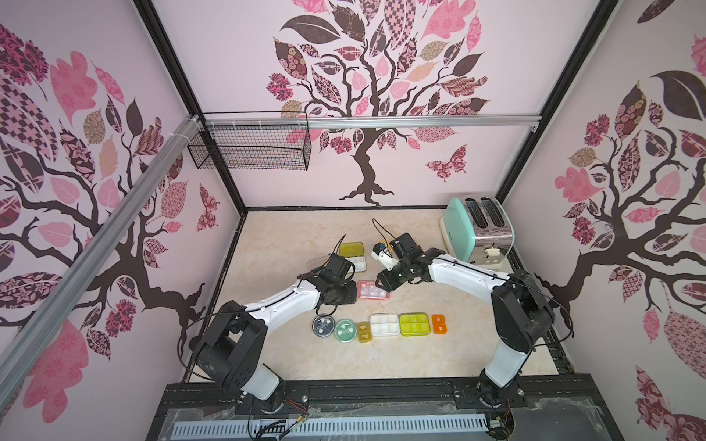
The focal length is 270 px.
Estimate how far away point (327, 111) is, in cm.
93.5
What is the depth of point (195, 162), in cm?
86.2
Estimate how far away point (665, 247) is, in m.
0.591
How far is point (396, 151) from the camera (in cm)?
107.5
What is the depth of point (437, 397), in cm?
76.8
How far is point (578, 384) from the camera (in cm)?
78.4
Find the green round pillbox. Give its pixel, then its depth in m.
(345, 330), 0.864 m
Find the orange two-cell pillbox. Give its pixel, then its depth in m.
(440, 327), 0.864 m
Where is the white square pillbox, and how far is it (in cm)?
(383, 324), 87.9 cm
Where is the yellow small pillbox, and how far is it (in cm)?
(365, 334), 84.5 cm
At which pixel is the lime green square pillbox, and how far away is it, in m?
(411, 324), 0.881 m
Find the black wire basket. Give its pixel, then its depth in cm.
(272, 147), 81.2 cm
